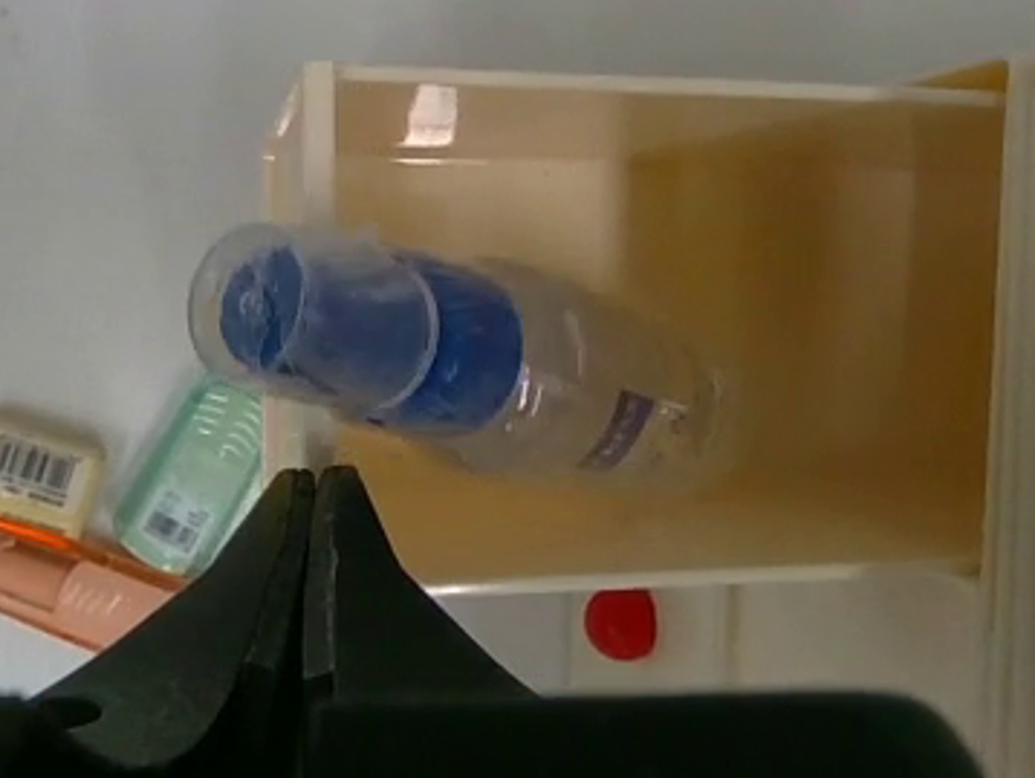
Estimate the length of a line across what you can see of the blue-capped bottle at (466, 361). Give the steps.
Actual span ≈ 2.7 cm
Endpoints: (449, 456), (485, 262)
Span in pixels = √((485 - 449)² + (456 - 262)²) = 197 px
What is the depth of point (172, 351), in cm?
29.7
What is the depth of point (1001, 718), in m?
0.16
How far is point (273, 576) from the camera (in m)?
0.10
